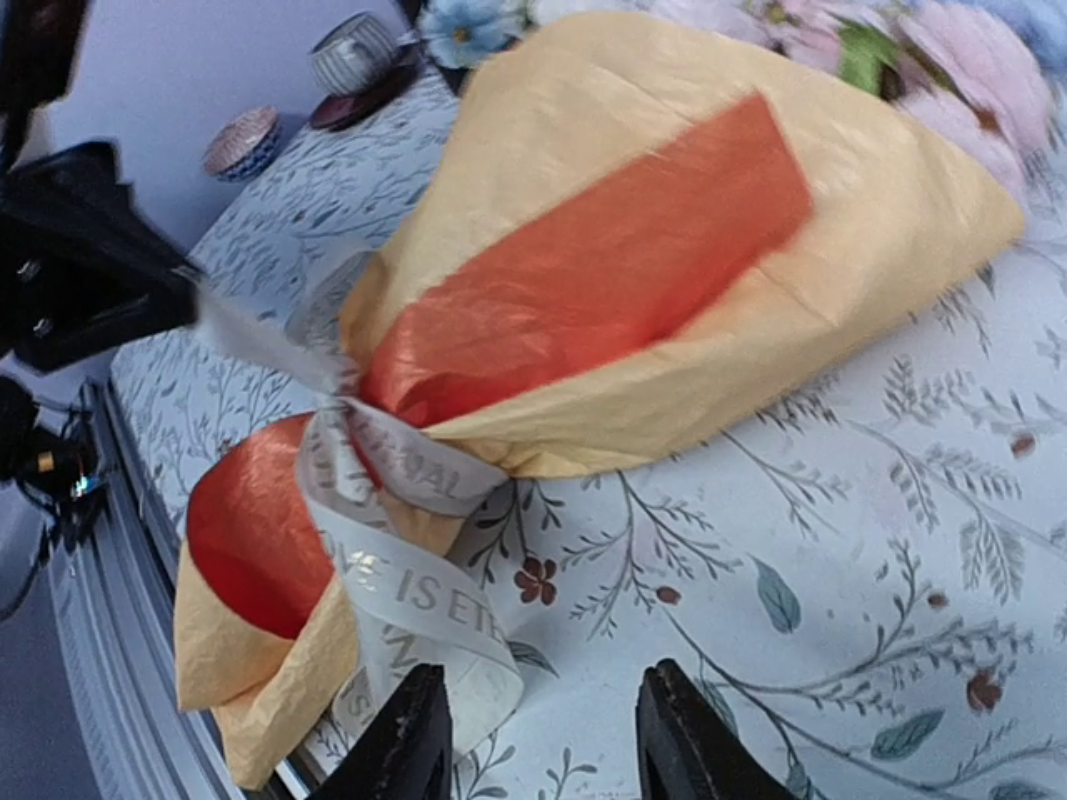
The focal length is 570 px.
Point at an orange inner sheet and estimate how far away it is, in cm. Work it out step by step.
Location: (597, 279)
Edges: (544, 215), (626, 354)
Span in pixels = sqrt((626 - 544)**2 + (354 - 215)**2) = 161 px
Real span ~ 4.5 cm
Distance = focal length * real span / span in pixels = 570 * 4.5 / 161 = 15.9 cm
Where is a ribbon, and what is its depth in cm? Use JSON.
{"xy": [420, 607], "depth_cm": 13.6}
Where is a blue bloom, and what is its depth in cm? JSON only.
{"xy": [464, 32], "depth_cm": 30.4}
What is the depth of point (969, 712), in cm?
11.1
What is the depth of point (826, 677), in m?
0.137
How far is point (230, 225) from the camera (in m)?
0.563
